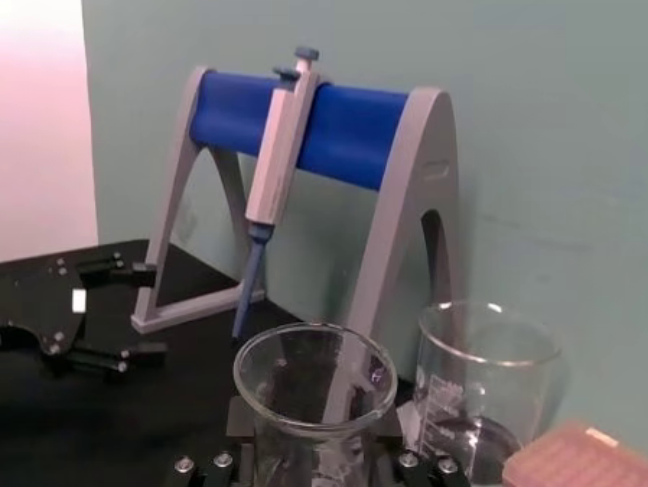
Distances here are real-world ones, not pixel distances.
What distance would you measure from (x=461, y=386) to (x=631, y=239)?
14.6 centimetres

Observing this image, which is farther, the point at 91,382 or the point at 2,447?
the point at 91,382

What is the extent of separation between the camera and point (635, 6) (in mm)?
353

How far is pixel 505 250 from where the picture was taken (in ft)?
1.471

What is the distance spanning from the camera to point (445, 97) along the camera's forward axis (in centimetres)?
36.8

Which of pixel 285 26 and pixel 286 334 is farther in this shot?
pixel 285 26

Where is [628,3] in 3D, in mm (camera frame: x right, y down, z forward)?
(185, -147, 355)

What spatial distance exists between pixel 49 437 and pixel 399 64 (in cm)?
41.4

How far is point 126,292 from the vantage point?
0.677 m

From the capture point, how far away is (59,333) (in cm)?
34.5

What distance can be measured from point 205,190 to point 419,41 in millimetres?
396

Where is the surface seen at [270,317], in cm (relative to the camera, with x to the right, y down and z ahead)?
(-6.2, 8.4, 65.1)

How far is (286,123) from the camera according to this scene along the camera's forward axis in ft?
1.400

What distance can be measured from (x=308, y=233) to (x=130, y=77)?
46.3 centimetres

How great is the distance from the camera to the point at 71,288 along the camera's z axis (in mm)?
375

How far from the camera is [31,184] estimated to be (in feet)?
3.285

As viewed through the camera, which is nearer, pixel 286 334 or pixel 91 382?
pixel 286 334
